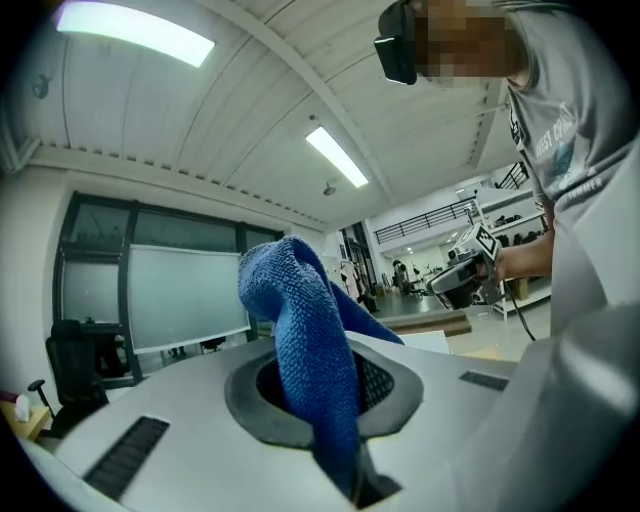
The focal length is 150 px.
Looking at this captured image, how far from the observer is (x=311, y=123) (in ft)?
4.693

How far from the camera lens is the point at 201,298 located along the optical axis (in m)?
1.897

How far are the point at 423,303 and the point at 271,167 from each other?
4.726m

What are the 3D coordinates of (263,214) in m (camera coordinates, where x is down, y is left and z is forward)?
(-0.776, 1.052, 2.750)

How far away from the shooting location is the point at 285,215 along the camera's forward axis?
3190mm

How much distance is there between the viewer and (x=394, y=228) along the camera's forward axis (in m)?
7.205

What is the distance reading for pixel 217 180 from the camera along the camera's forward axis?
1.906 m

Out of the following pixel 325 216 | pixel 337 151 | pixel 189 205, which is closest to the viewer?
pixel 337 151

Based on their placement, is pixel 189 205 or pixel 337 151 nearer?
pixel 337 151

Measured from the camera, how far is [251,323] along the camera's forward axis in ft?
7.670

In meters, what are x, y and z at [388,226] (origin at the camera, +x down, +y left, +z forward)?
(-1.477, -3.460, 7.362)

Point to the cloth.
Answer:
(308, 343)

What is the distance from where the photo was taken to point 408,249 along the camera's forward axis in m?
7.174

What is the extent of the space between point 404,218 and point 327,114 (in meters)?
7.052

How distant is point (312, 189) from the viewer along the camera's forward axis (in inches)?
106.98

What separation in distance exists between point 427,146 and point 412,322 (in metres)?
3.251

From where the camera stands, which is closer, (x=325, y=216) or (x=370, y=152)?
(x=370, y=152)

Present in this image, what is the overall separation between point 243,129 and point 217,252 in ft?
6.101
